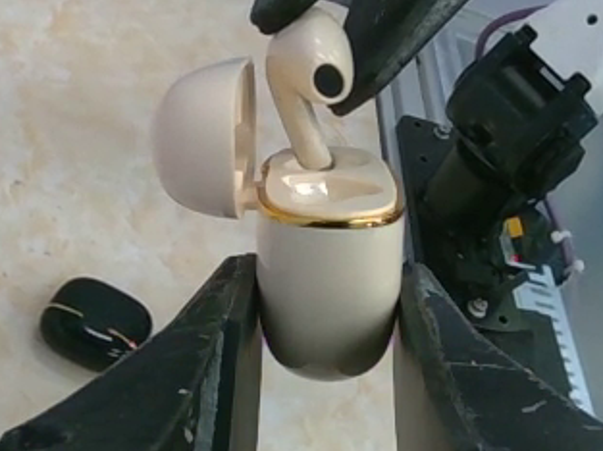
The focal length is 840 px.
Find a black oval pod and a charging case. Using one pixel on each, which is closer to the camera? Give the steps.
Black oval pod: pixel (95, 322), depth ≈ 41.5 cm
Charging case: pixel (328, 265), depth ≈ 11.8 cm
Compare the depths: 11.8 < 41.5
Answer: charging case
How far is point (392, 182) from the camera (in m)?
0.124
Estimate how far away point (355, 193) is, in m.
0.121
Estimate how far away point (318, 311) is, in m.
0.120
